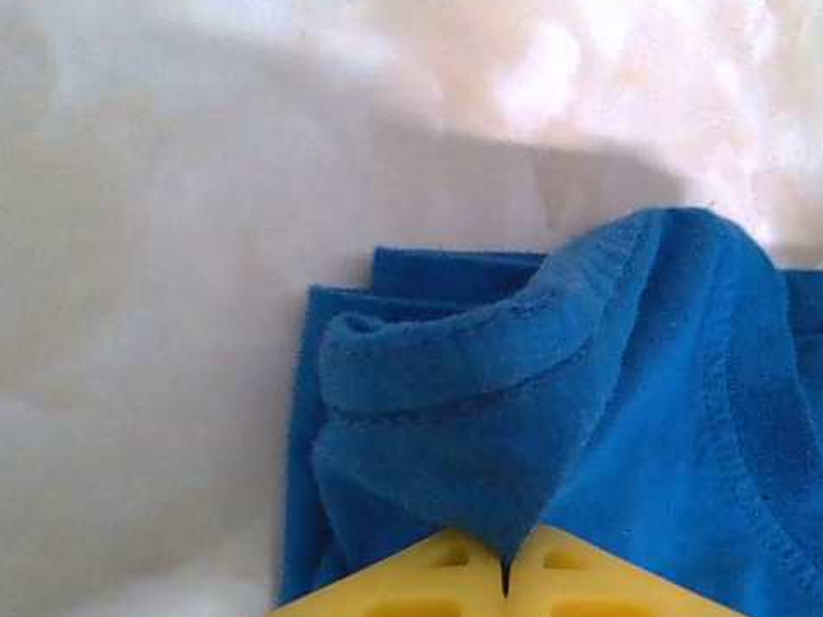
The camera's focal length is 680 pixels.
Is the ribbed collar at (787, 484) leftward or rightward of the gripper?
Right, judging by the image.
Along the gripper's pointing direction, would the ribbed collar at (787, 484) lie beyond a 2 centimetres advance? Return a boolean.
true
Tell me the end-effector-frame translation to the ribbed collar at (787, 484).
Move 5.9 centimetres to the right, 2.0 centimetres down and 4.1 centimetres forward.
